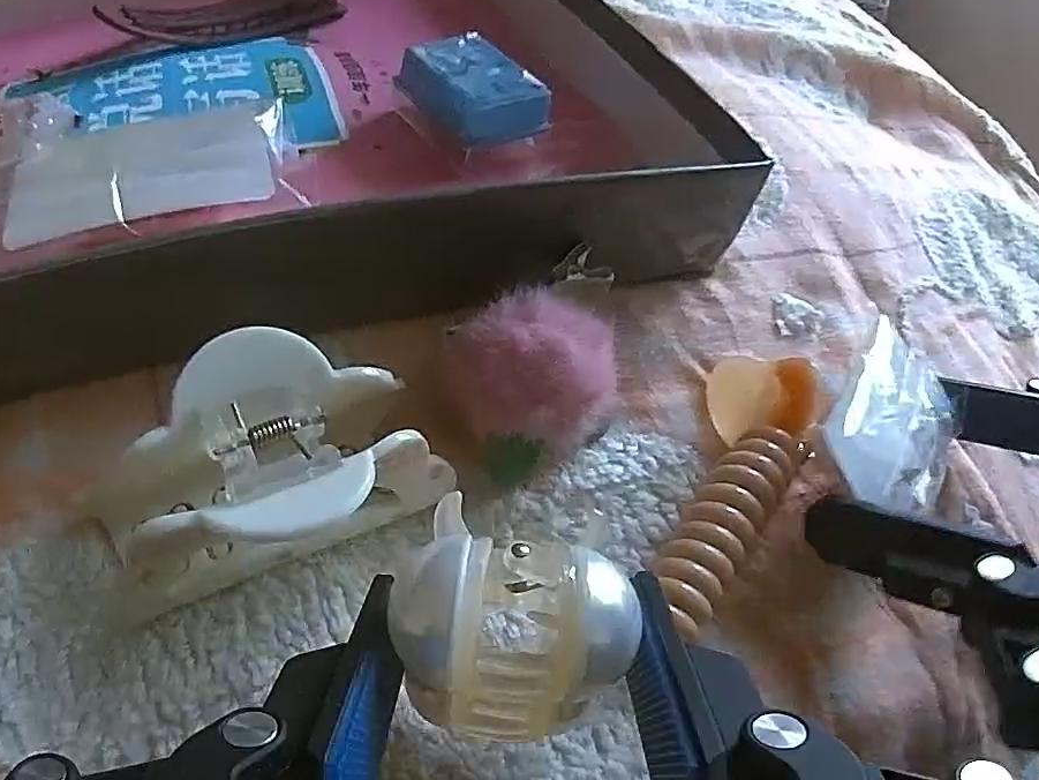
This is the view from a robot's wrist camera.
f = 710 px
Mirror the photo across its vertical centre line. From the pink pompom, which way is the blue packet at <198, 95> now, left or right?
Options: left | right
=> right
Which way would a fan aimed from the blue packet at <198, 95> at the pink pompom push the air, right or left as seen by the camera?
Options: right | left
=> right
Which of the pink pompom or the pearly round hair clip has the larger y coordinate if y increases upward in the image?
Options: the pearly round hair clip | the pink pompom
=> the pink pompom
Flicking between left and right images of a stereo camera here, which would appear to jump less: the pearly round hair clip or the pink pompom?
Options: the pearly round hair clip | the pink pompom
=> the pink pompom
